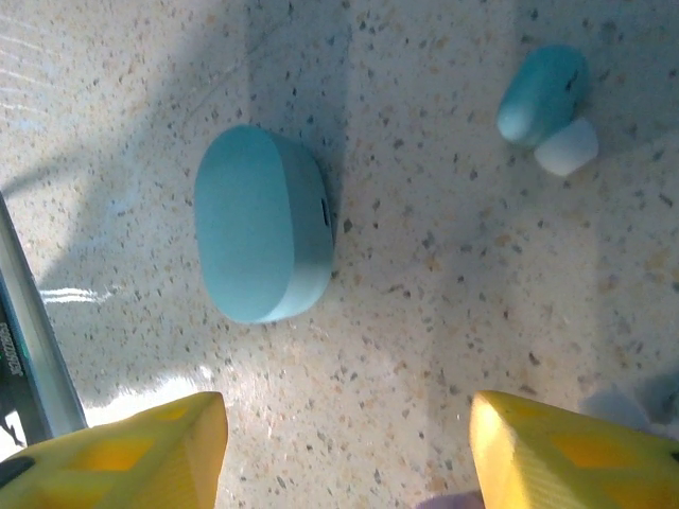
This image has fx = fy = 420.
I'm wondering how far the bench near (424,266) is from the teal case near (264,225).
Answer:
4.6 cm
How wide does the hand have to open to take the teal case near (264,225)?
Answer:
4.4 cm
Which of these two is further from the camera: the teal earbud near (543,101), the bench near (424,266)?
Answer:
The bench
